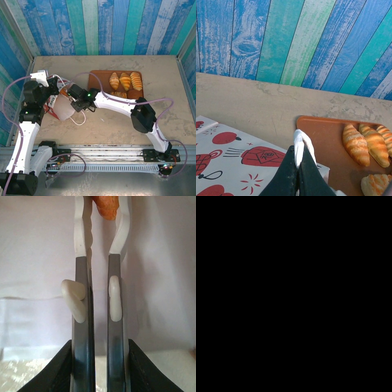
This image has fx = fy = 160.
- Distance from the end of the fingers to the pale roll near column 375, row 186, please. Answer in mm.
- Roughly 387 millimetres
